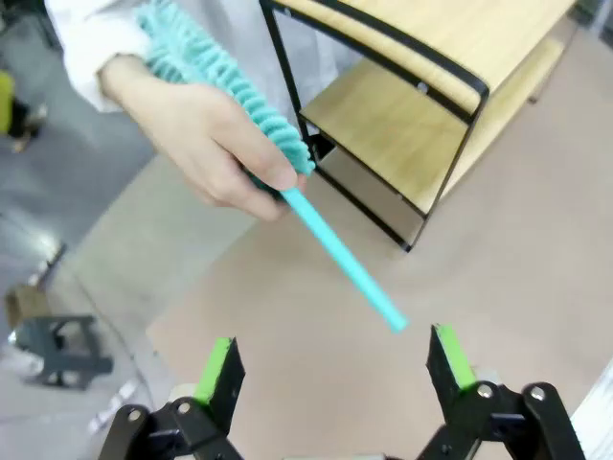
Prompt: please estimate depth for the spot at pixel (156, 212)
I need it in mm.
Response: 1646 mm

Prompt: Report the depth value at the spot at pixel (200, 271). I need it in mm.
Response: 1513 mm

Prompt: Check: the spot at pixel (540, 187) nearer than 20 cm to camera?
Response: no

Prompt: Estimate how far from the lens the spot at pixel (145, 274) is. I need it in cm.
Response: 156.2 cm

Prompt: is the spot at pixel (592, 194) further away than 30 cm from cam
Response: yes

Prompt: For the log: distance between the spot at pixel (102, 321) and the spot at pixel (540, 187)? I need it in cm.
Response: 186.8 cm

